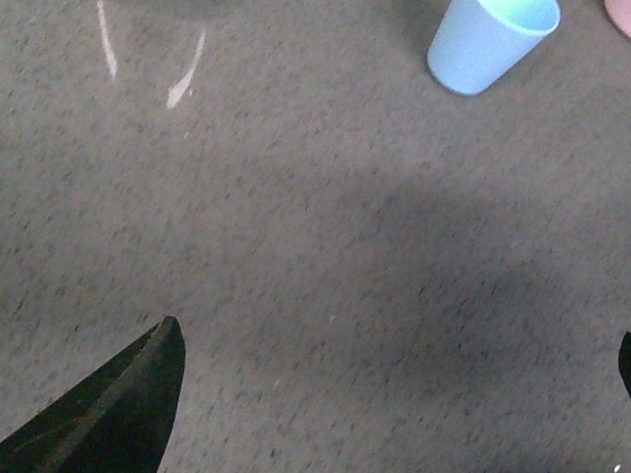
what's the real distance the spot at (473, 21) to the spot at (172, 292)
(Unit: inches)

10.5 inches

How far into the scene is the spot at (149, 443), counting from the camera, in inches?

3.5 inches

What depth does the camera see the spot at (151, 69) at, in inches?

13.8 inches

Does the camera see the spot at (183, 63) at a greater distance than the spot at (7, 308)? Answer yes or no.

Yes

